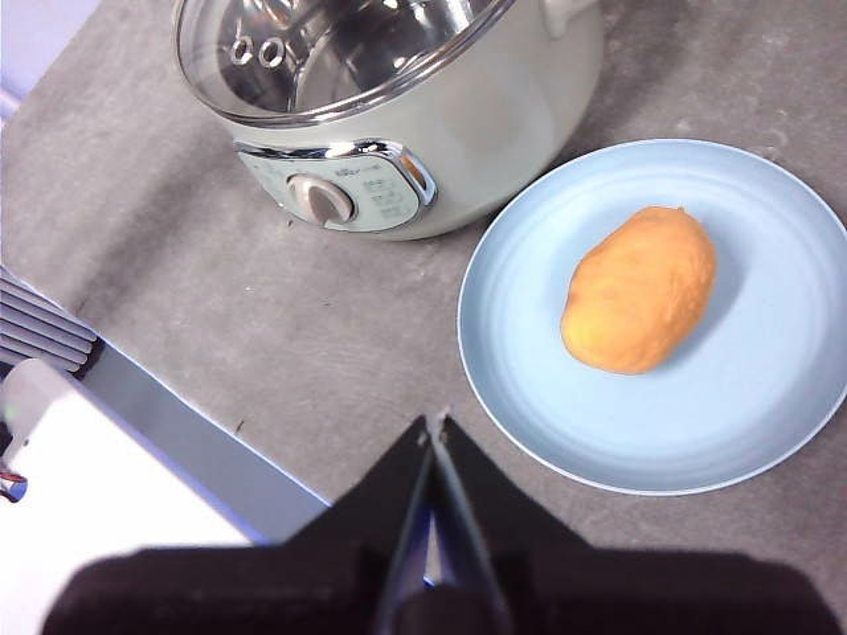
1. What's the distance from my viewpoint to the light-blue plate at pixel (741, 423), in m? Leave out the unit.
0.291
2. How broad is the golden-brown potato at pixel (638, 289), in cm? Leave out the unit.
6.2
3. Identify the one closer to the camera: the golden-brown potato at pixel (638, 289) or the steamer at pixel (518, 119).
golden-brown potato
